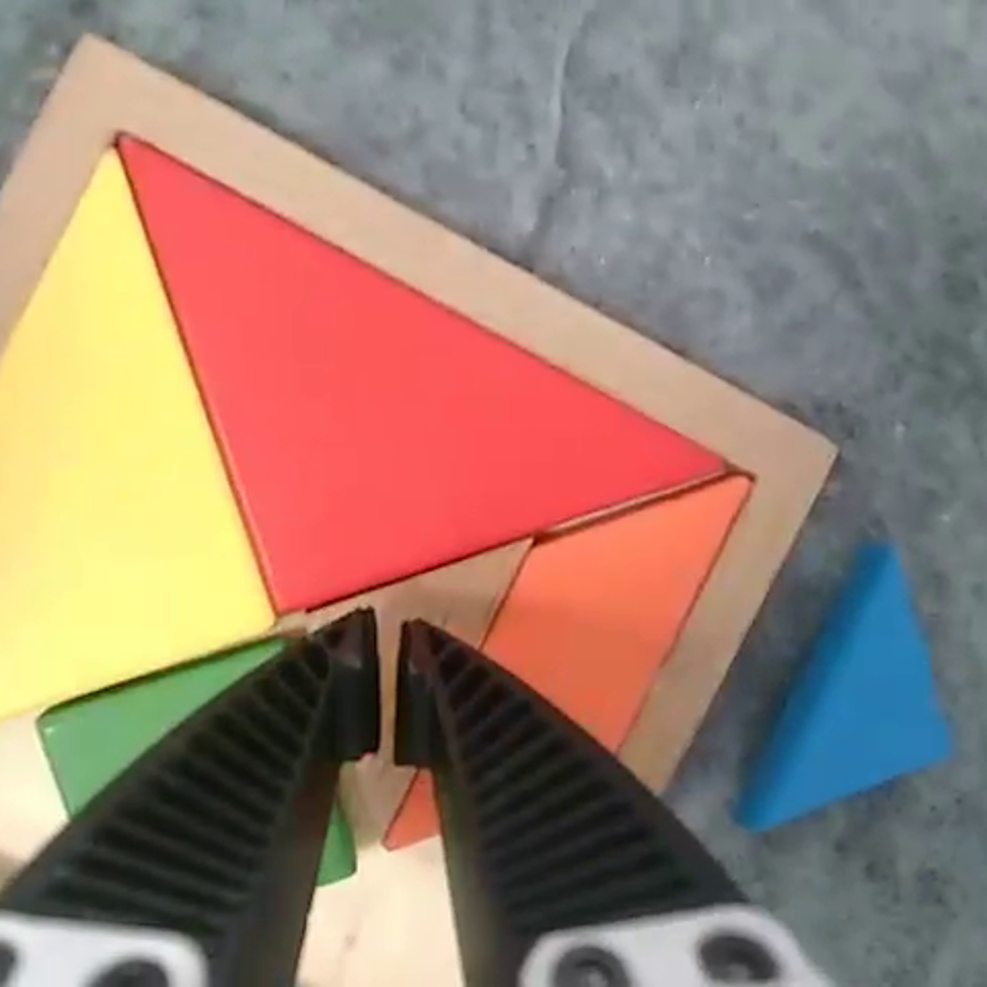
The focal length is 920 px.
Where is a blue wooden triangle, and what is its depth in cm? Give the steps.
Position in the image: (850, 700)
Edges: (797, 675), (949, 751)
Apparent span = √((949 - 797)² + (751 - 675)²) = 170 px
Actual span ≈ 2.5 cm
Distance = focal length × actual span / apparent span = 920 × 2.5 / 170 = 13.5 cm
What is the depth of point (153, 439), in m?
0.13
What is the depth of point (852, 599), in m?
0.14
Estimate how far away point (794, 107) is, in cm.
14.5
